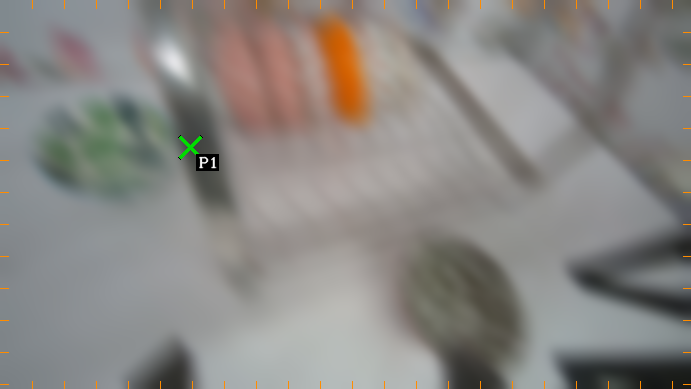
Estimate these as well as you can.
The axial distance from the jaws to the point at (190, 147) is 0.067 meters.
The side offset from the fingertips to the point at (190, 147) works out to 0.065 meters left.
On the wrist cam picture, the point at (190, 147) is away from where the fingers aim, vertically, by 0.056 meters up.
